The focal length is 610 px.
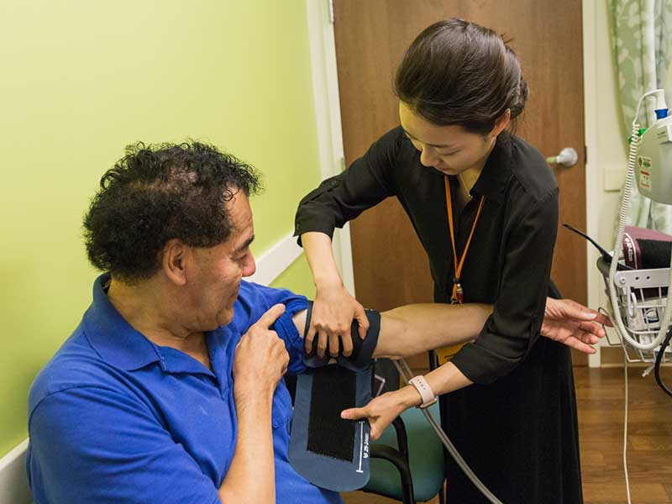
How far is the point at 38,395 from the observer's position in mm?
830

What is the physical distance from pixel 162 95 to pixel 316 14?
5.74 feet

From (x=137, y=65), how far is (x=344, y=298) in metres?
0.67

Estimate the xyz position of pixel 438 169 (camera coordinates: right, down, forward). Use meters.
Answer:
(0.20, -0.16, 1.19)

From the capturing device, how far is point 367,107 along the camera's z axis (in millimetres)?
3025

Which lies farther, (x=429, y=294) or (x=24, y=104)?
(x=429, y=294)

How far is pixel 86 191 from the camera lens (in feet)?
3.66

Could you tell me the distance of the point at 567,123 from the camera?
288cm

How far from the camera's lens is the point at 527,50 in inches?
112

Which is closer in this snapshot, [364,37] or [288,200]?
[288,200]

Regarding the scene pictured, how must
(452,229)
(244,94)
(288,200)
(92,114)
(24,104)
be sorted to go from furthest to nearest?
1. (288,200)
2. (244,94)
3. (452,229)
4. (92,114)
5. (24,104)

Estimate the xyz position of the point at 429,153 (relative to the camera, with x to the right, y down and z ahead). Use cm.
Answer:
(17, -18, 112)

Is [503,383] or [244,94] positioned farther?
[244,94]

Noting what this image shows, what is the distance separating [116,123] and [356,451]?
81cm

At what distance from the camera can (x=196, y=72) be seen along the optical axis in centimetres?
161

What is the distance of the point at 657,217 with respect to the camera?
2740mm

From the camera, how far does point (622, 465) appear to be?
231 cm

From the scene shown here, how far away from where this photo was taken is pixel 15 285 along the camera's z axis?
36.4 inches

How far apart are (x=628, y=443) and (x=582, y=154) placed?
1.32 m

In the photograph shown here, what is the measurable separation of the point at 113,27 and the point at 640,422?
98.6 inches

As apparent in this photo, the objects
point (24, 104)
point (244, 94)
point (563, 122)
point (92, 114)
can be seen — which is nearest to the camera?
point (24, 104)

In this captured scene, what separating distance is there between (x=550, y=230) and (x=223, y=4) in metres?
1.23

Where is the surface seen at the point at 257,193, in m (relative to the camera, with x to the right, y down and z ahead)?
(-0.15, -0.11, 1.12)
